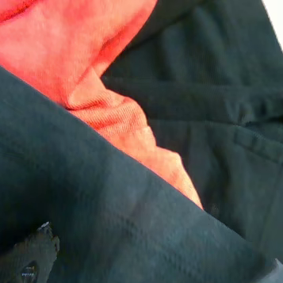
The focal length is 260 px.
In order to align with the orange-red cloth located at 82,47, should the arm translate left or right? left
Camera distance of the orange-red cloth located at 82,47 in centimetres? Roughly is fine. 10 centimeters
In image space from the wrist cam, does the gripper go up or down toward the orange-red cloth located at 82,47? up
